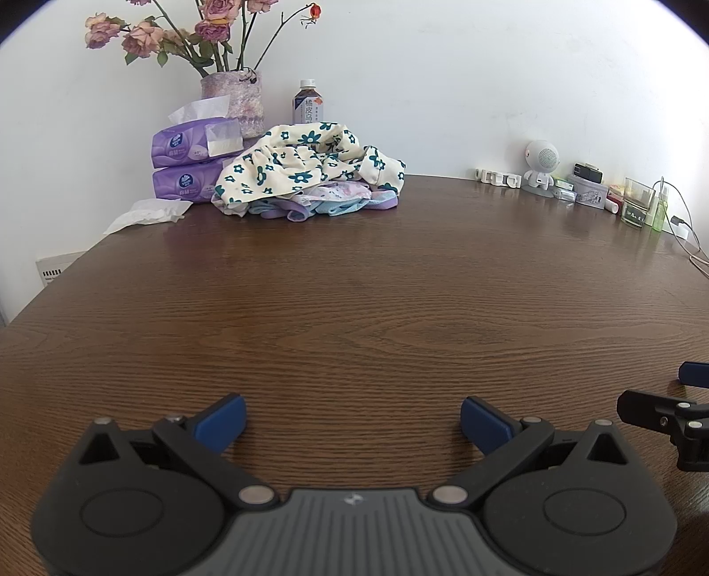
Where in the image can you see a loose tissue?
(149, 212)

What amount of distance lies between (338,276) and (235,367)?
0.409 feet

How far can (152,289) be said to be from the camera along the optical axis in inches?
10.19

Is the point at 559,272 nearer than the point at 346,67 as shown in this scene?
Yes

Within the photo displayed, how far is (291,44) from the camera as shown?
1.678 ft

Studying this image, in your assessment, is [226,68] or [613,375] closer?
[613,375]

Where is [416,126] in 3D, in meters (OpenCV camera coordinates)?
(0.138, -0.430, 0.630)

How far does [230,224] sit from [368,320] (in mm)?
272

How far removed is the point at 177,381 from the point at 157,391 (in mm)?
14

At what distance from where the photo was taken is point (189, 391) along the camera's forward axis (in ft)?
0.54

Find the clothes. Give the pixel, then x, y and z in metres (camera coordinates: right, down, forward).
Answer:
[305, 172], at (-0.064, -0.194, 0.398)

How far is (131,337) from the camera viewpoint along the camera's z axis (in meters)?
0.20

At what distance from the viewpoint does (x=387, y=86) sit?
577 millimetres

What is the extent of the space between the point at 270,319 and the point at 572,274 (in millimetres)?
305

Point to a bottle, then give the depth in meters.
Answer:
(306, 102), 0.543 meters

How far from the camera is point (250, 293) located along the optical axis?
250mm

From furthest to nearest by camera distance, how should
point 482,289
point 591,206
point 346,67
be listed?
point 591,206
point 346,67
point 482,289

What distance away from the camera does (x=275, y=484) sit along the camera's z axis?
4.92 inches

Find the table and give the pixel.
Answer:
[354, 310]

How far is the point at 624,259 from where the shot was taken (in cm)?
35.4

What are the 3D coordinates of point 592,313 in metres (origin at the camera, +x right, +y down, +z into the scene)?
(0.212, -0.007, 0.237)
